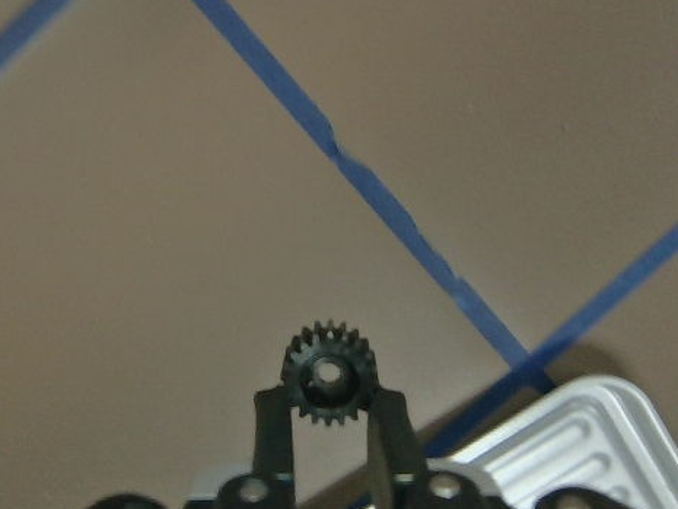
For a 10 millimetres opening, is the small black bearing gear narrow enough? True or false?
Answer:
False
Range to the small black bearing gear (mm)? Roughly is fine. Leave out the unit.
Answer:
156
